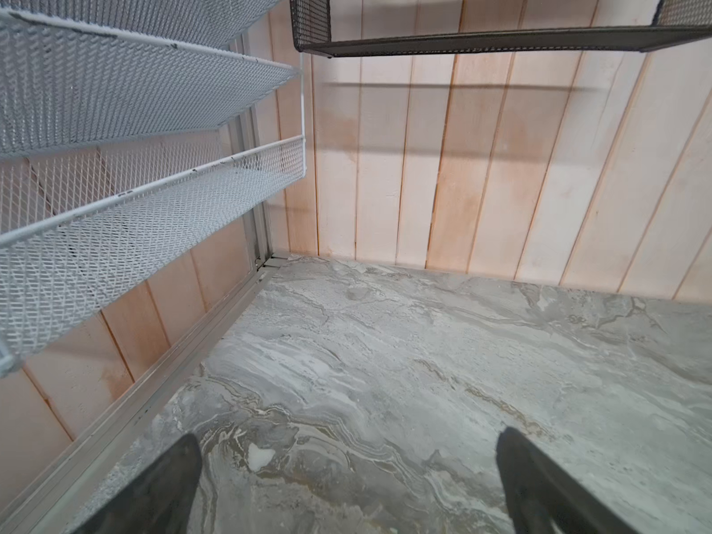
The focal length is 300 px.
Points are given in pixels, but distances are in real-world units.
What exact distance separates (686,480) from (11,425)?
512 mm

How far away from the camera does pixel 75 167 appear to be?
0.248 metres

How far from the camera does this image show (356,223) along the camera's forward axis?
1.637 feet

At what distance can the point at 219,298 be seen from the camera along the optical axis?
464 millimetres

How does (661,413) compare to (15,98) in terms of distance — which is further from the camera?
(661,413)

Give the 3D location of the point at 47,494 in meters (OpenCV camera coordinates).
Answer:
(-0.255, 0.175, 0.236)

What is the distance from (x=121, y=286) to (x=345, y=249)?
1.259 ft

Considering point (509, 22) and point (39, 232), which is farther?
point (509, 22)

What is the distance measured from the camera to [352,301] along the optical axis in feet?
1.284

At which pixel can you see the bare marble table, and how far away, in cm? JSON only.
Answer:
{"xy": [438, 370], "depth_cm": 29.5}

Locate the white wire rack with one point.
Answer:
(68,185)

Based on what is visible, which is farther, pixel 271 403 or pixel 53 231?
pixel 271 403

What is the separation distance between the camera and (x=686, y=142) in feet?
1.207

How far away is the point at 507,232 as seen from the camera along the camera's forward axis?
17.83 inches

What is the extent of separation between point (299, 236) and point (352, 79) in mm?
243

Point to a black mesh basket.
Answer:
(507, 37)

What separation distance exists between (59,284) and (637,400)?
16.60 inches

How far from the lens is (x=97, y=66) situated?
0.488ft

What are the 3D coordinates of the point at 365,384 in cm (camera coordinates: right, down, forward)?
(0.8, 10.4, 28.0)

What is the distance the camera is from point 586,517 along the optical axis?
0.201ft
